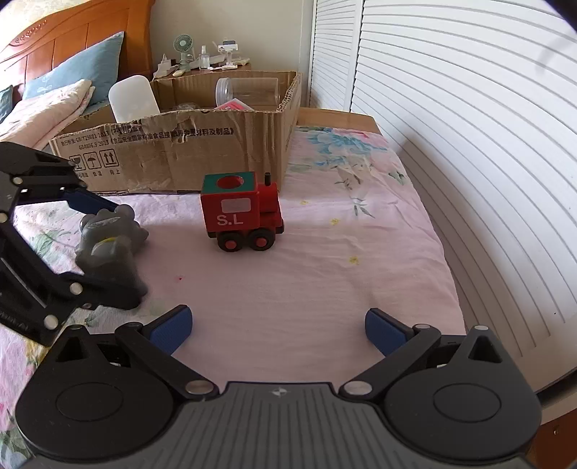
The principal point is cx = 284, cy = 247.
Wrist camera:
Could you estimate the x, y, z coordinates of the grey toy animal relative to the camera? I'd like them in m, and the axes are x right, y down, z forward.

(-0.109, -0.007, 0.150)

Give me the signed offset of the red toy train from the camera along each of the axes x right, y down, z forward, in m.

(-0.023, -0.023, 0.166)

